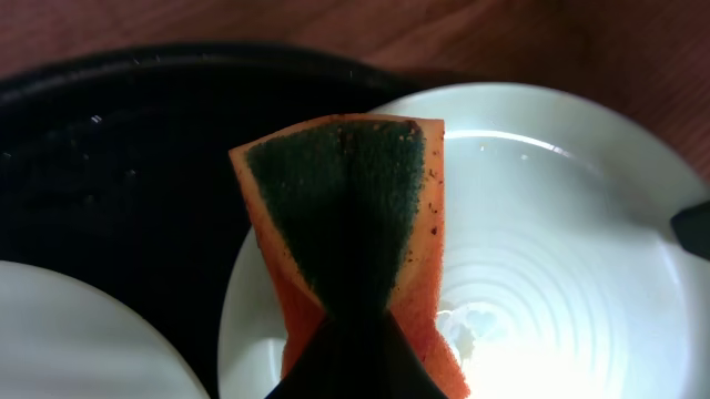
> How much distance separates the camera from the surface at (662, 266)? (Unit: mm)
134 mm.
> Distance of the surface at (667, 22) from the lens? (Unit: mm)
189 mm.
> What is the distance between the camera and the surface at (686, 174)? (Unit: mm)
123 mm.
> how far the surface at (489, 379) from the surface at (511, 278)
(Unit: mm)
38 mm.
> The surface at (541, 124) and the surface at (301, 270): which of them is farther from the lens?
The surface at (541, 124).
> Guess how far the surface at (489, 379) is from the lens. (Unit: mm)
133 mm.
